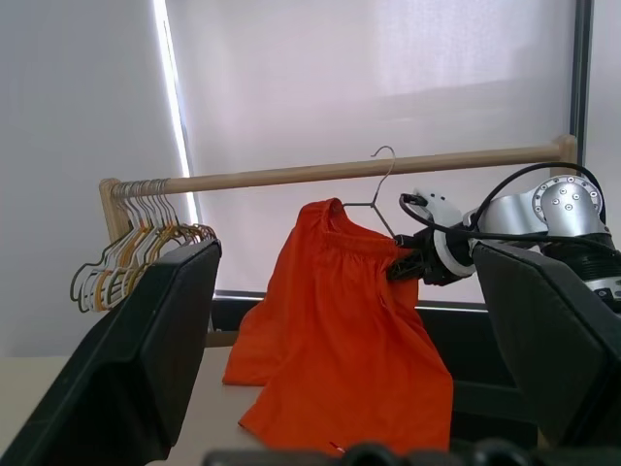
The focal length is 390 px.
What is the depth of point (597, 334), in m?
0.061
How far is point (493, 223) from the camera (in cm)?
37.9
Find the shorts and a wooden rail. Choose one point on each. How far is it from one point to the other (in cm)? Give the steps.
Shorts: pixel (340, 330), depth ≈ 60.4 cm
Wooden rail: pixel (349, 171), depth ≈ 65.8 cm
Gap in the image plane ≈ 25.9 cm
Depth gap = 65.8 - 60.4 = 5.4 cm
Distance = √(gap in the image plane² + depth gap²) = √(25.9² + 5.4²) = 26.5 cm
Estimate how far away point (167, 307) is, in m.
0.068
